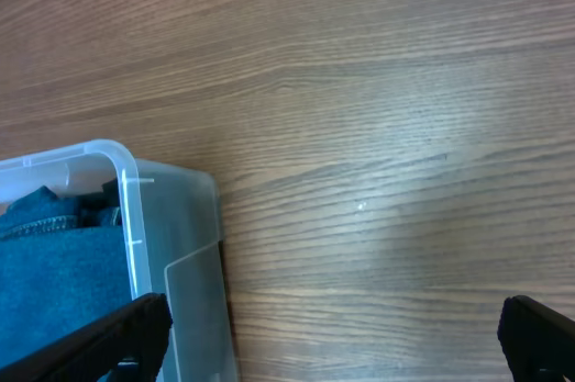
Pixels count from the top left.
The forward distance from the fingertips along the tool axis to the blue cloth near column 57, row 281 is 0.132 meters.
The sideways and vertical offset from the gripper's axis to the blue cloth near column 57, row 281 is 0.203 meters to the left and 0.102 meters down.
